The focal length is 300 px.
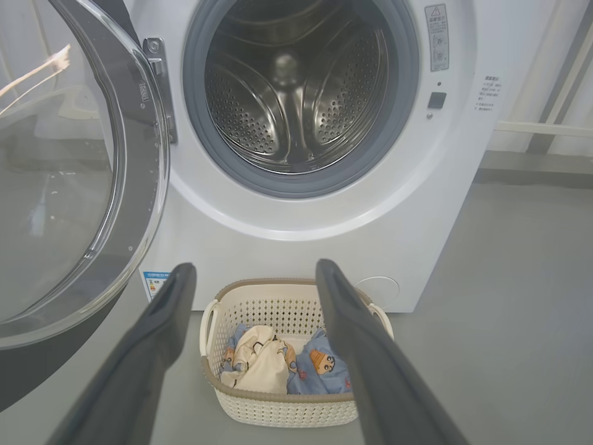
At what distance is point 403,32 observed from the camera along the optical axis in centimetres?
40.3

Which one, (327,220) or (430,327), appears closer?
(327,220)

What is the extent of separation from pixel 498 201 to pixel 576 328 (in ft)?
2.015

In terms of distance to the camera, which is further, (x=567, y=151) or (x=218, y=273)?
(x=567, y=151)

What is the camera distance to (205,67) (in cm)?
39.9

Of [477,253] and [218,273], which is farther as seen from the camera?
[477,253]

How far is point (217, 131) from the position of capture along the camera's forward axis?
0.452m

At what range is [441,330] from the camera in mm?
693

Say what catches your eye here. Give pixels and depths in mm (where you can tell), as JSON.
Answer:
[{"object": "open door", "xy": [23, 186]}, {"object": "basket", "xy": [264, 306], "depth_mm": 606}]

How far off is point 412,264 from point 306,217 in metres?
0.233

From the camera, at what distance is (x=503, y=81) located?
437 mm

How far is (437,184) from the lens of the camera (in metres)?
0.521

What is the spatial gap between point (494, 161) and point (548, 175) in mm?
215

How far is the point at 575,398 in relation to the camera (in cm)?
58.6

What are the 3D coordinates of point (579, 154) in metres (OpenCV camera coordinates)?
(1.315, -0.320, 1.512)

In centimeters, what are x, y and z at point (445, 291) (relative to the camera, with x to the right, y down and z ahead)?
(36.4, 17.0, 79.9)

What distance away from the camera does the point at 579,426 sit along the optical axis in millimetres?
543

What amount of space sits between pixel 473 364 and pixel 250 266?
47.3 cm
